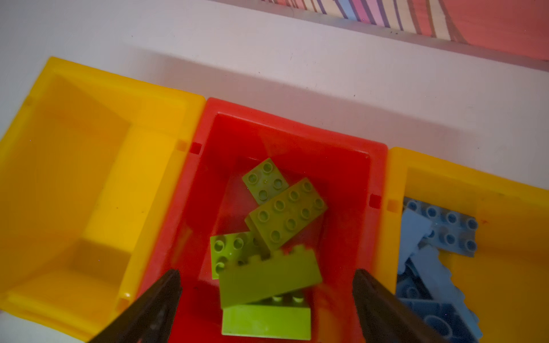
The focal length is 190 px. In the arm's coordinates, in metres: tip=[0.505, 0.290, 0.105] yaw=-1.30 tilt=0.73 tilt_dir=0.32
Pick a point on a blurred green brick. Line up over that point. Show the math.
Blurred green brick: pixel (270, 279)
Going straight down, the gripper lands at: (264, 261)
Error right in the picture ≈ 0.004 m
Error up in the picture ≈ -0.012 m
Picture right, in the arm's axes = (cos(yaw), sin(yaw)) = (cos(-1.30), sin(-1.30)) = (0.267, -0.964)
Picture up, in the arm's axes = (-sin(yaw), cos(yaw)) = (0.964, 0.267)
Move = error right · picture right + error up · picture up = 0.004 · (0.267, -0.964) + (-0.012) · (0.964, 0.267) = (-0.011, -0.007) m
New position = tip + move = (0.505, 0.290) + (-0.011, -0.007) = (0.494, 0.283) m
Distance to move = √((-0.011)² + (-0.007)²) = 0.013 m
Lined up to begin with (within 0.02 m)? 0.013 < 0.02, so yes
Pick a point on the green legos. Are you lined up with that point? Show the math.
Green legos: pixel (286, 214)
Going straight down, the gripper lands at: (264, 261)
Error right in the picture ≈ 0.017 m
Error up in the picture ≈ 0.032 m
Picture right, in the arm's axes = (cos(yaw), sin(yaw)) = (cos(-1.30), sin(-1.30)) = (0.267, -0.964)
Picture up, in the arm's axes = (-sin(yaw), cos(yaw)) = (0.964, 0.267)
Move = error right · picture right + error up · picture up = 0.017 · (0.267, -0.964) + 0.032 · (0.964, 0.267) = (0.035, -0.008) m
New position = tip + move = (0.505, 0.290) + (0.035, -0.008) = (0.540, 0.282) m
Distance to move = √(0.035² + (-0.008)²) = 0.036 m
Lined up (within 0.02 m)? 0.036 ≥ 0.02, so no
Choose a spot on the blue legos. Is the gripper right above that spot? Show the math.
Blue legos: pixel (430, 267)
Going straight down, the gripper lands at: (264, 261)
Error right in the picture ≈ 0.122 m
Error up in the picture ≈ -0.006 m
Picture right, in the arm's axes = (cos(yaw), sin(yaw)) = (cos(-1.30), sin(-1.30)) = (0.267, -0.964)
Picture up, in the arm's axes = (-sin(yaw), cos(yaw)) = (0.964, 0.267)
Move = error right · picture right + error up · picture up = 0.122 · (0.267, -0.964) + (-0.006) · (0.964, 0.267) = (0.027, -0.119) m
New position = tip + move = (0.505, 0.290) + (0.027, -0.119) = (0.532, 0.171) m
Distance to move = √(0.027² + (-0.119)²) = 0.122 m
Lined up (within 0.02 m)? 0.122 ≥ 0.02, so no
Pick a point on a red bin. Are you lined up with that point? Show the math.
Red bin: pixel (296, 133)
Going straight down, the gripper lands at: (264, 261)
Error right in the picture ≈ 0.021 m
Error up in the picture ≈ 0.076 m
Picture right, in the arm's axes = (cos(yaw), sin(yaw)) = (cos(-1.30), sin(-1.30)) = (0.267, -0.964)
Picture up, in the arm's axes = (-sin(yaw), cos(yaw)) = (0.964, 0.267)
Move = error right · picture right + error up · picture up = 0.021 · (0.267, -0.964) + 0.076 · (0.964, 0.267) = (0.079, 0.000) m
New position = tip + move = (0.505, 0.290) + (0.079, 0.000) = (0.584, 0.290) m
Distance to move = √(0.079² + 0.000²) = 0.079 m
Lined up (within 0.02 m)? 0.079 ≥ 0.02, so no
